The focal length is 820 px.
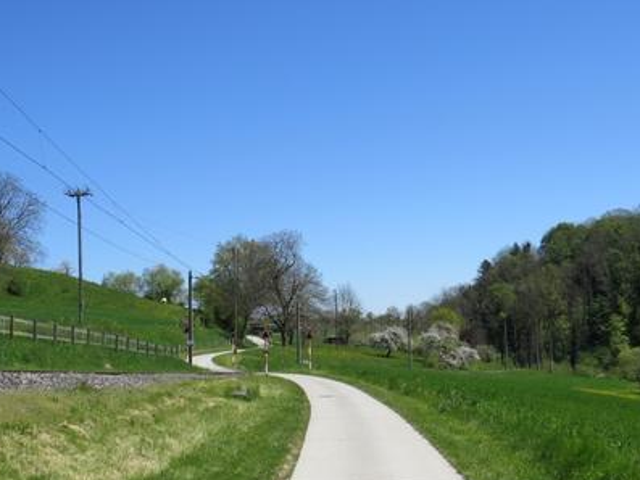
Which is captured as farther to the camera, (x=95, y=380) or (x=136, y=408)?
(x=95, y=380)

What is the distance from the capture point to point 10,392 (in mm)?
17779

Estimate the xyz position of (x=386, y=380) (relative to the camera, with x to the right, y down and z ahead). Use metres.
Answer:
(4.18, 8.94, 51.43)

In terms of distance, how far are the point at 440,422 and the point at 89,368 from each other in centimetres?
2026

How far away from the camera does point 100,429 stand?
1583 cm

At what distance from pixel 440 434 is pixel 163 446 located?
7534 millimetres

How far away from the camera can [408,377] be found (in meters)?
49.7

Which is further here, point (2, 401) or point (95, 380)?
point (95, 380)

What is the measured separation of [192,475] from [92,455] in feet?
6.37

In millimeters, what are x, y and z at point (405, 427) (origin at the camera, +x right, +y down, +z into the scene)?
(2363, 5201, 22412)

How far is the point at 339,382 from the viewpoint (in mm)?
53581

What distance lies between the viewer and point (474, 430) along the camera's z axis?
21070 mm

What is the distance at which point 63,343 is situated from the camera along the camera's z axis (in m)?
38.3

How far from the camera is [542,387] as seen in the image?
5171 cm

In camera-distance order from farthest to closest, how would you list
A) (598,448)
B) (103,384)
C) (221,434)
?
(103,384)
(221,434)
(598,448)

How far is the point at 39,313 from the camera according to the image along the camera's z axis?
77.5 metres

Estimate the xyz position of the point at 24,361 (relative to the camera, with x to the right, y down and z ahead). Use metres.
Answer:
(-11.55, 4.77, 31.70)

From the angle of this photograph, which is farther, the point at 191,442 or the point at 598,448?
the point at 191,442

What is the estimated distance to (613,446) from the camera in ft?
45.7

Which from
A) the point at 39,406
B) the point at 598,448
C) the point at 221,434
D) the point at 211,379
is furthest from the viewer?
the point at 211,379

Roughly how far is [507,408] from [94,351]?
2336cm

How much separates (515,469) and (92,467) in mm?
7122

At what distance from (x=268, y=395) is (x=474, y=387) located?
11135 millimetres
